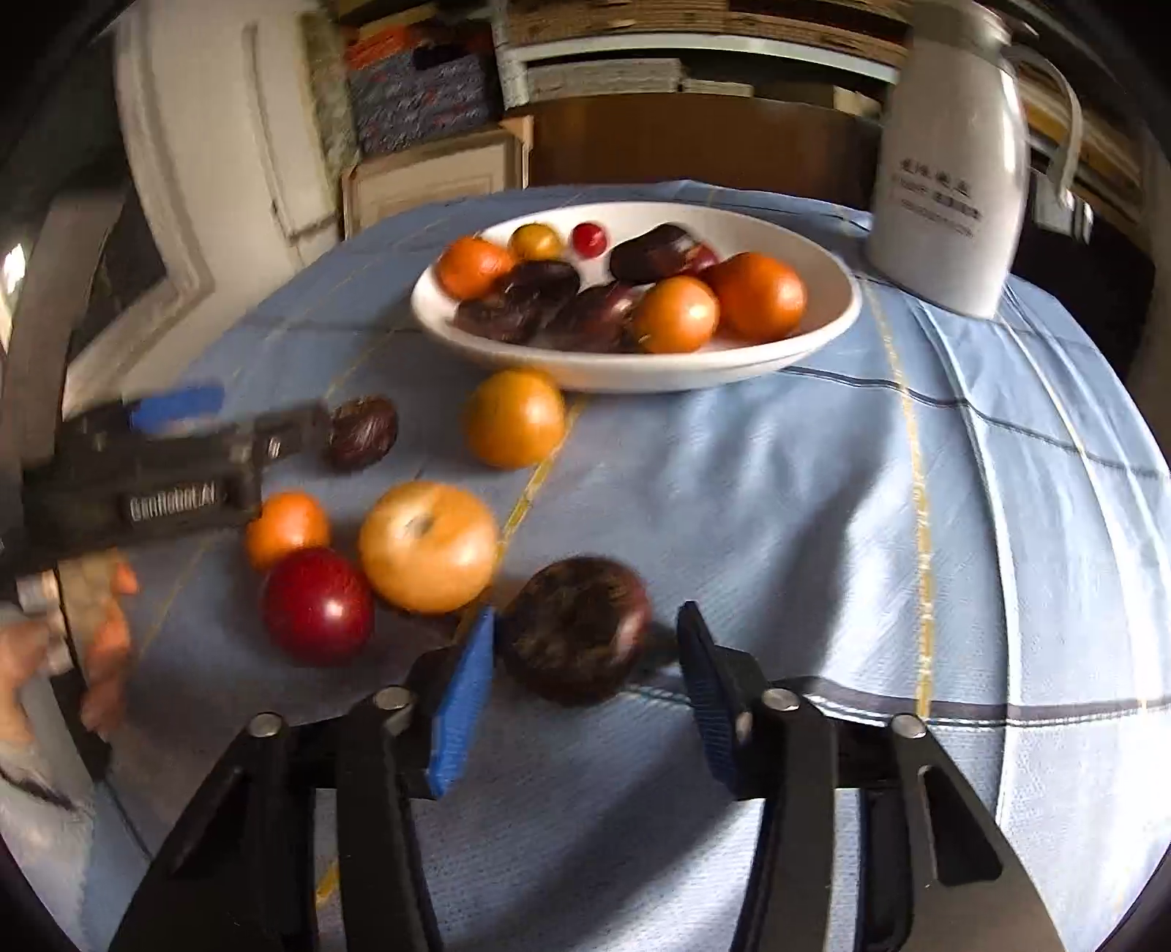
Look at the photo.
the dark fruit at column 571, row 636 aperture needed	4 centimeters
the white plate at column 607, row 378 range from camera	16 centimeters
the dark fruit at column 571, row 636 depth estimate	11 centimeters
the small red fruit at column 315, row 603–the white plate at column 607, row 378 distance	13 centimeters
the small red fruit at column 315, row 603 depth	11 centimeters
